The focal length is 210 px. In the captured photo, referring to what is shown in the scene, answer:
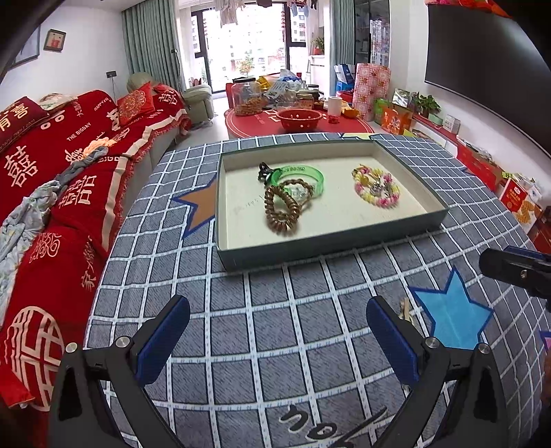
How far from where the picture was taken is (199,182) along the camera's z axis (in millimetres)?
333

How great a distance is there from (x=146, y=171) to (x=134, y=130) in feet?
1.190

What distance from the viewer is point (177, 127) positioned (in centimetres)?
180.6

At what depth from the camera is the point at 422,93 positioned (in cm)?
163.9

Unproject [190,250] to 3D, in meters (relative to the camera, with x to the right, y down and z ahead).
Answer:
(-0.103, 0.017, 0.234)

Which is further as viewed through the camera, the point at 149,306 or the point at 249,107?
the point at 249,107

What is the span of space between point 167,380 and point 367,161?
0.439 m

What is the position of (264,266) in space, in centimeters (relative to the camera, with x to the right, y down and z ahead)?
(-1.4, 3.1, 21.4)

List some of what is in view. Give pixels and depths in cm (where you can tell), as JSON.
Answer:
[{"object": "red sofa", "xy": [69, 221]}, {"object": "green bangle", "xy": [303, 171]}, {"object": "brown coil bracelet", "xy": [281, 209]}, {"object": "shallow grey tray", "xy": [331, 245], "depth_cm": 20.8}, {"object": "red round table", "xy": [252, 124], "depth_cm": 89.2}]

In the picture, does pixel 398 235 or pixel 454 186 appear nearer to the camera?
pixel 398 235

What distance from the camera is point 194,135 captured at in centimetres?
208.0

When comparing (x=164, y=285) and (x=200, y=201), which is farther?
(x=200, y=201)

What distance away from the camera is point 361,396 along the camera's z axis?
0.401ft

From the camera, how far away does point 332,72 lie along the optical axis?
2519 mm

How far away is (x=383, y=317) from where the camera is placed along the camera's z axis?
8.7 cm

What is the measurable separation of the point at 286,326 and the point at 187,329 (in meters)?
0.091

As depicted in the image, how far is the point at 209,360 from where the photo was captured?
150 mm

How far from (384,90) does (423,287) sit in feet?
9.010
